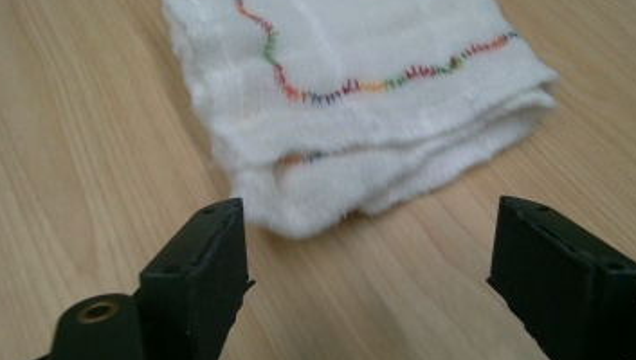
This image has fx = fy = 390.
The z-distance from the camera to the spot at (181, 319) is 6.5 centimetres.
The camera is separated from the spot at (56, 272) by 13.0 centimetres.
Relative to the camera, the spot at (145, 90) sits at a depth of 16.7 centimetres.
